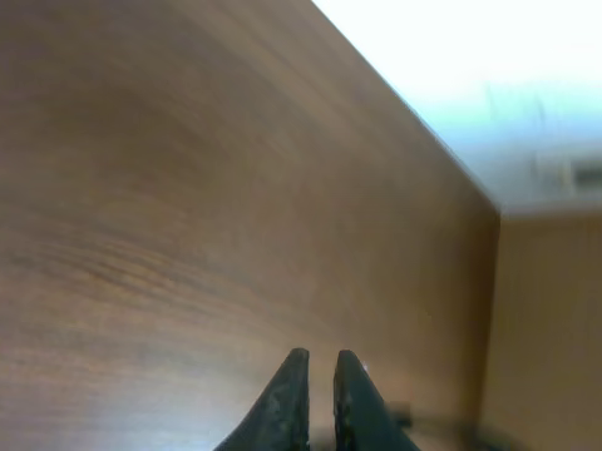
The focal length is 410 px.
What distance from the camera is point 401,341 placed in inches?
24.85

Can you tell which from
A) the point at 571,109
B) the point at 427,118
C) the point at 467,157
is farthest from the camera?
the point at 467,157

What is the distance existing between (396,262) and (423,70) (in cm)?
29.9

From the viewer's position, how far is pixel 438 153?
0.748 m

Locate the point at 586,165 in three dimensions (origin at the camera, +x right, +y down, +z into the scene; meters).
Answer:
(0.548, -0.115, 0.738)

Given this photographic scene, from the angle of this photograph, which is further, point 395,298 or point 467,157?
point 467,157

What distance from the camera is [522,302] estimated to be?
2.889 ft

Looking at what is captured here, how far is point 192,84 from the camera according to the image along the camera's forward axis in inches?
16.21

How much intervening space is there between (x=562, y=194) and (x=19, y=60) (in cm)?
95.8

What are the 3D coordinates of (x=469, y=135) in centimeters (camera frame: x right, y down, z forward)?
(31.6, -16.8, 73.8)

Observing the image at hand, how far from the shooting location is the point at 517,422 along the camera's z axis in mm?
803

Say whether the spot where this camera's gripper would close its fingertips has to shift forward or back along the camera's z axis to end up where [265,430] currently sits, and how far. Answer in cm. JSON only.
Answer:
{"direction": "back", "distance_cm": 3.5}

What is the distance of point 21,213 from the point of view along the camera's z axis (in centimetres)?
31.1

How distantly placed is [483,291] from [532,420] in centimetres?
27.2

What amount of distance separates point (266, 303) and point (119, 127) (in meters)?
0.229

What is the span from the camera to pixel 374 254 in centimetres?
59.6

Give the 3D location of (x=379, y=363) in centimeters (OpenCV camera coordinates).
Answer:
(11.5, 20.3, 58.8)

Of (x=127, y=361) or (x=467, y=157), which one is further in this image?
(x=467, y=157)

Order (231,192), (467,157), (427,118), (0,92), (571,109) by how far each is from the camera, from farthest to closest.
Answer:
1. (467,157)
2. (427,118)
3. (571,109)
4. (231,192)
5. (0,92)

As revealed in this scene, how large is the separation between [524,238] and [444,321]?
364 millimetres

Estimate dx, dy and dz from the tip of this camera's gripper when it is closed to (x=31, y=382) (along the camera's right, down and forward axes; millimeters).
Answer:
(-201, 81, 214)

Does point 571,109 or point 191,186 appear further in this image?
point 571,109

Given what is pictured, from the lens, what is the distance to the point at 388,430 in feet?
0.196

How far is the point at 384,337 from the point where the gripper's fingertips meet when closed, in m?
0.537

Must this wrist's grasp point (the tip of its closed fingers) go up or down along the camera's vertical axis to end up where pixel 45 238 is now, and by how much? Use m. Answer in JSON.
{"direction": "up", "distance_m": 0.024}

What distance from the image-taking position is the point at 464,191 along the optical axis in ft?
2.674
